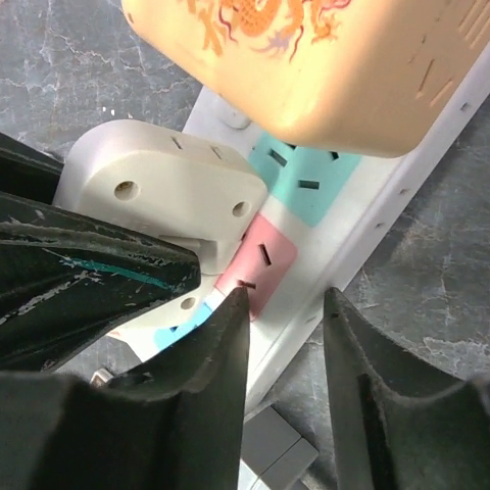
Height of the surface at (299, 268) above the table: 3 cm
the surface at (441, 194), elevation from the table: 0 cm
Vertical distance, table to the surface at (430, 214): 0 cm
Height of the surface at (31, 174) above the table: 9 cm
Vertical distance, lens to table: 15 cm
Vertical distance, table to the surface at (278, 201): 3 cm
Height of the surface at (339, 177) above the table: 3 cm
